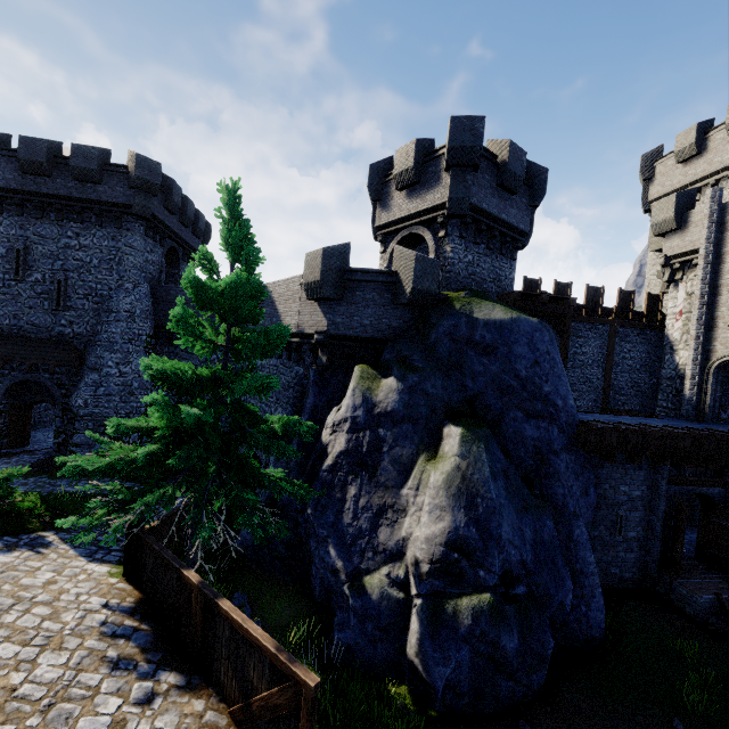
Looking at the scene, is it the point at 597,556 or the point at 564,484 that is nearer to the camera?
the point at 564,484

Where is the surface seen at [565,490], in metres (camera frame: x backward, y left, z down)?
(-11.55, -6.37, 3.99)

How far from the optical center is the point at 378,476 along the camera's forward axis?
1085 centimetres

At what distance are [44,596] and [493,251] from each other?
61.3ft

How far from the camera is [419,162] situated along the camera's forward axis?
1617 cm

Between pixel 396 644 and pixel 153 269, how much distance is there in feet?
78.1

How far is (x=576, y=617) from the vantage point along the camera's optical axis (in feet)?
33.5

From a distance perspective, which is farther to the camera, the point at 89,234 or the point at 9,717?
the point at 89,234

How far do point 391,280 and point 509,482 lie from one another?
7.85 meters

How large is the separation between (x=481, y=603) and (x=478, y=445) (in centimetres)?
378

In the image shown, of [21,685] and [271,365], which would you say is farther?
[271,365]

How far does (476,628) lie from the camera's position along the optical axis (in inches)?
334

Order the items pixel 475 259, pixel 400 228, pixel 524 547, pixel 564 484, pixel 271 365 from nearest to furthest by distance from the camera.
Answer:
1. pixel 524 547
2. pixel 564 484
3. pixel 475 259
4. pixel 400 228
5. pixel 271 365

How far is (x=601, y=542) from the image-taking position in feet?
42.6

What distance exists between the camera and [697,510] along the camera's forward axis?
17.2 metres

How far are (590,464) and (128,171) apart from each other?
2638 cm

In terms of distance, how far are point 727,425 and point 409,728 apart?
19106 mm

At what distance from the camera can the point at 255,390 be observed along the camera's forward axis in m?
9.15

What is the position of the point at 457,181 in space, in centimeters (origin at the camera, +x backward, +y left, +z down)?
(-1470, -374, -737)

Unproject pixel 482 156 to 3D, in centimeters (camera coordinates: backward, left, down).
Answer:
(-1520, -491, -867)

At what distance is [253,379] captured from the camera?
860cm

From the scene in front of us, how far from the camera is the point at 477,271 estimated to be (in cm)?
1638

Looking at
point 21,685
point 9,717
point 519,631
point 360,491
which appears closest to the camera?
point 9,717
